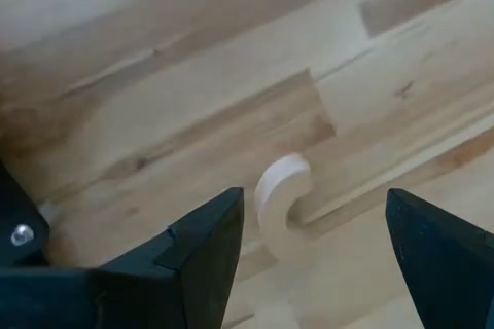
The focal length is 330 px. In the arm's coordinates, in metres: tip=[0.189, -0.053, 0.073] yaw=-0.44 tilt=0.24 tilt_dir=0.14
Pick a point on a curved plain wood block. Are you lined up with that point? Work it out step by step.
Curved plain wood block: pixel (284, 185)
Going straight down, the gripper lands at: (276, 146)
Gap right in the picture ≈ 0.000 m
Gap up in the picture ≈ -0.016 m
Picture right, in the arm's axes = (cos(yaw), sin(yaw)) = (cos(-0.44), sin(-0.44)) = (0.905, -0.426)
Picture up, in the arm's axes = (-sin(yaw), cos(yaw)) = (0.426, 0.905)
Move = gap right × picture right + gap up × picture up = 0.000 × (0.905, -0.426) + (-0.016) × (0.426, 0.905) = (-0.007, -0.014) m
New position = tip + move = (0.189, -0.053) + (-0.007, -0.014) = (0.182, -0.067) m
Distance to move = √((-0.007)² + (-0.014)²) = 0.016 m
Lined up (within 0.02 m)? 0.016 < 0.02, so yes
